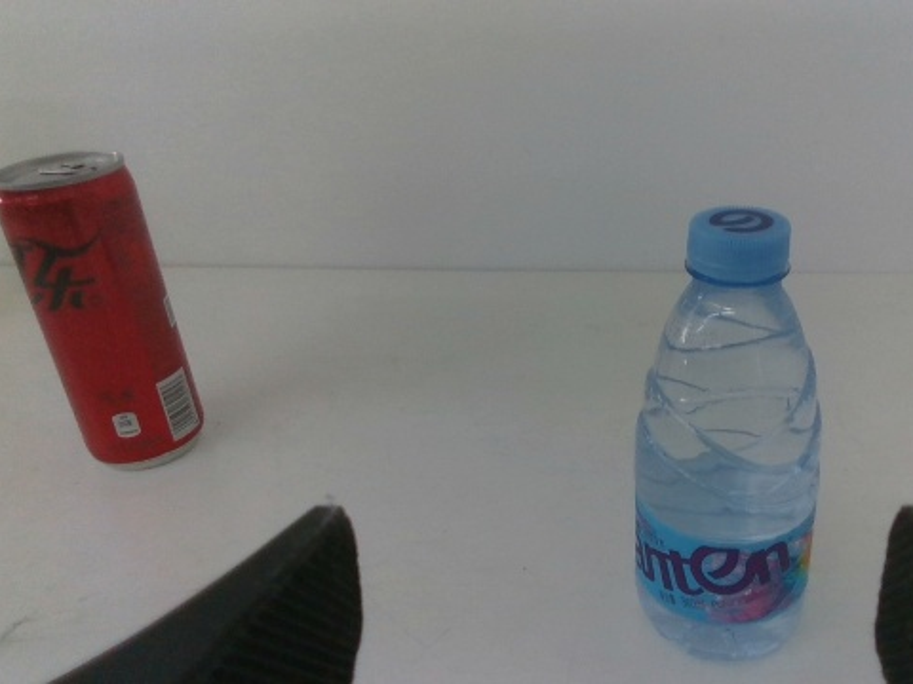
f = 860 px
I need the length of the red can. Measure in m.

0.154

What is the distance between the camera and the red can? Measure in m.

0.372

